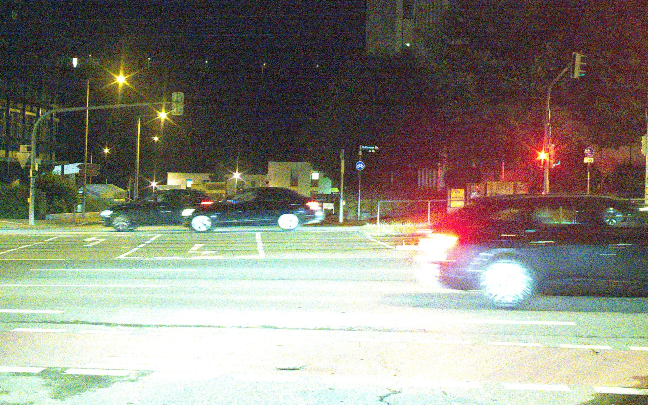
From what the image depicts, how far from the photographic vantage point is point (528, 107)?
167ft

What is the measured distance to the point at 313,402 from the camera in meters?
8.36

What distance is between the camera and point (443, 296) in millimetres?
14655

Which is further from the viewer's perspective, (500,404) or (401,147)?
(401,147)

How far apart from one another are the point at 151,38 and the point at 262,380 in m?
23.2

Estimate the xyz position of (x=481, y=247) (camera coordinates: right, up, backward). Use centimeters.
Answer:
(201, -62, -1456)

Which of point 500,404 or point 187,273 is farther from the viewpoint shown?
point 187,273

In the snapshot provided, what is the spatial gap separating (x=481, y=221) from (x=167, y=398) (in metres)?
7.46

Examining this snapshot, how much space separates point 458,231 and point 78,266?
31.4ft

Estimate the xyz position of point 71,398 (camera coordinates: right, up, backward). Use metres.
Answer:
(-1.80, -1.43, -8.30)

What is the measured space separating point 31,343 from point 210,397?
3319 millimetres

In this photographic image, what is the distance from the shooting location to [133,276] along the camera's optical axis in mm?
19083

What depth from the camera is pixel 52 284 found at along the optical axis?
17750 mm

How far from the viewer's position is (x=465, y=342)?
1183 cm

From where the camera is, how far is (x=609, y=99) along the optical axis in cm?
5350

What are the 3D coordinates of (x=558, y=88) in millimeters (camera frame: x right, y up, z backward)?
(10687, 4918, -52267)

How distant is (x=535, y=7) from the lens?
51.9m

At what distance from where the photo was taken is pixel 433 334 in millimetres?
12461

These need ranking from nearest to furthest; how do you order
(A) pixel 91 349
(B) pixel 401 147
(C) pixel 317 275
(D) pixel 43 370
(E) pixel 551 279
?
(D) pixel 43 370 < (A) pixel 91 349 < (E) pixel 551 279 < (C) pixel 317 275 < (B) pixel 401 147

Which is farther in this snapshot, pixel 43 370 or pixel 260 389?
pixel 43 370

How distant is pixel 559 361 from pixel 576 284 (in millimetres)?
3978

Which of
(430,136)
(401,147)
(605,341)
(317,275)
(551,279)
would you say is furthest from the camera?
(401,147)

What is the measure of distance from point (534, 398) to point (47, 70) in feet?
233
